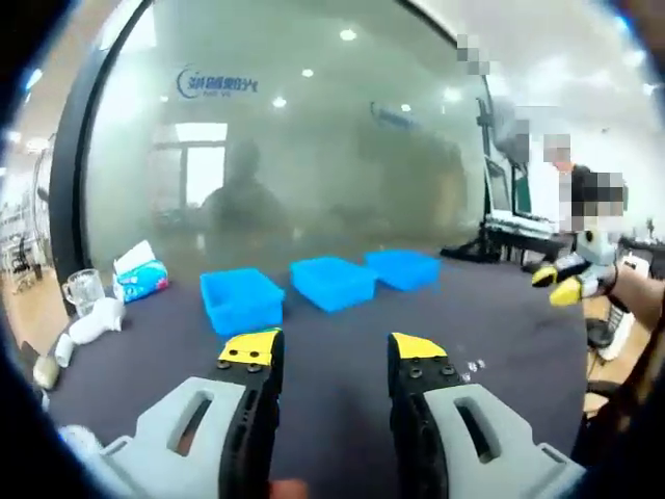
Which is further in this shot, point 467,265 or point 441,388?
point 467,265

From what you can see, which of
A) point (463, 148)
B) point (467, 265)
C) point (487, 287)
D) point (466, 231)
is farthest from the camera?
point (466, 231)

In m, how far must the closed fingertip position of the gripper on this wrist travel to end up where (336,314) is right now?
0.246

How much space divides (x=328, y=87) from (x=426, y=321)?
0.704 metres

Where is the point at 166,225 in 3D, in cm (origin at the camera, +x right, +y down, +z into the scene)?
(-42.8, -4.1, 42.3)

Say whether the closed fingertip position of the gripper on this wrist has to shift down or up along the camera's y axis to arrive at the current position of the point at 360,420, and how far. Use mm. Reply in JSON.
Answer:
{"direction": "down", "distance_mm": 110}

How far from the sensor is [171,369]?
0.573 feet

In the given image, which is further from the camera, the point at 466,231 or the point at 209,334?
the point at 466,231

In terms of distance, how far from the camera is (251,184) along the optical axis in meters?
0.531

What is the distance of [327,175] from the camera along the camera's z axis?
0.645m

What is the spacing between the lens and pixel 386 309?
14.79 inches

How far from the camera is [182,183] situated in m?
0.430

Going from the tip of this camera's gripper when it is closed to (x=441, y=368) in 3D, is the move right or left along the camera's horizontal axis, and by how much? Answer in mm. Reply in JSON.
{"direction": "right", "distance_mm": 42}

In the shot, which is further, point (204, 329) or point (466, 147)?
point (466, 147)

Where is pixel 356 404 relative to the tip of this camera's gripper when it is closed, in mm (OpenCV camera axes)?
(19, 107, 45)

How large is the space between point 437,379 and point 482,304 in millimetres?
392

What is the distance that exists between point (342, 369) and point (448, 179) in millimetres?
1056

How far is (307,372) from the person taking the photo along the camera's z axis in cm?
21.7

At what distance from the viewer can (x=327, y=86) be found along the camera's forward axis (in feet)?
1.924

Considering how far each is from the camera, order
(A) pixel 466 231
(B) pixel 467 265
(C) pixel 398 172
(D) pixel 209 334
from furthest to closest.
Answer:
(A) pixel 466 231 > (C) pixel 398 172 > (B) pixel 467 265 > (D) pixel 209 334

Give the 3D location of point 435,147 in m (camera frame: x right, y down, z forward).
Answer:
(0.457, -0.448, 0.911)

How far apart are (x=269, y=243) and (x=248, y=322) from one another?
321mm

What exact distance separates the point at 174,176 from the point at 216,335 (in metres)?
0.402

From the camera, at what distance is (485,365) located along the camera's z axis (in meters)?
0.196

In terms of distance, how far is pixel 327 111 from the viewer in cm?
60.5

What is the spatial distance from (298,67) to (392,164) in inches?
19.12

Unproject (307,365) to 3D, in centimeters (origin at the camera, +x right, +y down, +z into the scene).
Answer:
(-3.8, 14.6, 23.0)
